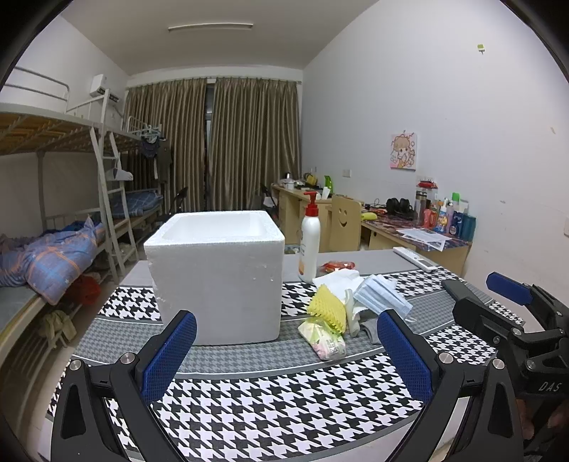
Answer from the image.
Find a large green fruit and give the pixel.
No large green fruit in view, so I can't say.

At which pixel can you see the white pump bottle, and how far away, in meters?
x=309, y=242, 0.457 m

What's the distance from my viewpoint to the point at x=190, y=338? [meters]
The distance from the camera to the point at x=190, y=338 comes out to 0.095 m.

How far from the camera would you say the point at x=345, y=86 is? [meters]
Along the camera's viewing axis, the point at x=345, y=86 is 2.077 m out.

